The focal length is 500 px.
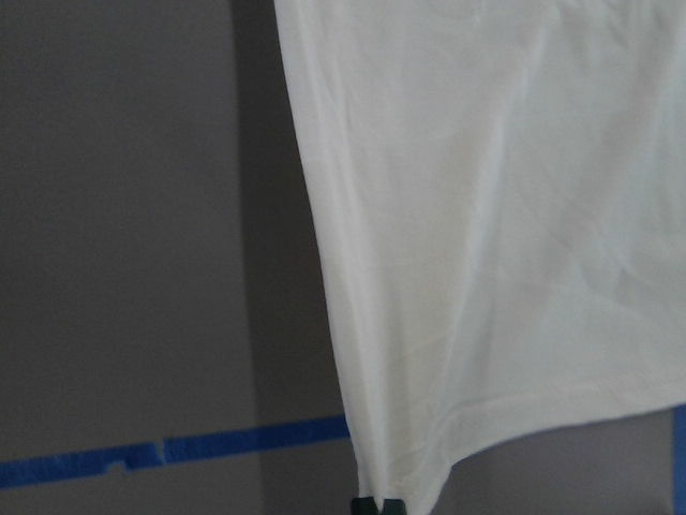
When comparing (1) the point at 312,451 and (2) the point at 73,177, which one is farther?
(1) the point at 312,451

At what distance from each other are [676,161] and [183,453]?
0.270 m

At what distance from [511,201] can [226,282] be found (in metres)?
0.136

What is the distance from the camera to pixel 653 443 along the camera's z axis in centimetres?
25.6

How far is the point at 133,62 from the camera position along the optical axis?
0.190 meters

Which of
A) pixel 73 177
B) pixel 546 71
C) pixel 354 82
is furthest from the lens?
pixel 546 71

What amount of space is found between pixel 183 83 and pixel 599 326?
0.223 metres

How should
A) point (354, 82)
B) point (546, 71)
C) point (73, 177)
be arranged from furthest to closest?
point (546, 71), point (354, 82), point (73, 177)

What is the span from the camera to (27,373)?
0.191 m

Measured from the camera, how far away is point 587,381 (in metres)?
0.249

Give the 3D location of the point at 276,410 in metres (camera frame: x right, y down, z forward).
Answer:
(-0.028, 0.064, 0.210)

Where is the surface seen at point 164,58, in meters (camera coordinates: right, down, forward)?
(-0.069, -0.078, 0.192)

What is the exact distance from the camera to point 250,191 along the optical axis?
0.665 ft

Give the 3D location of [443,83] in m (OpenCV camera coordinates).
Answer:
(0.045, -0.079, 0.222)

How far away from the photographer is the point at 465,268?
223 mm

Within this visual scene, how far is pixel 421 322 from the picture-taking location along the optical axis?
0.696 feet

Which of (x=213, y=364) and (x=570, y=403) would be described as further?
(x=570, y=403)

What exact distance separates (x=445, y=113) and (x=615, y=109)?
9.0cm

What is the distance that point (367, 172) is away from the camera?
212 millimetres

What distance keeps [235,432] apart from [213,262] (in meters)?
0.072

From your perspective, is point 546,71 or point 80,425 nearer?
point 80,425

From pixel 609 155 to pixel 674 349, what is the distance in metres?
0.107

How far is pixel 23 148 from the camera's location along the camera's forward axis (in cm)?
18.5
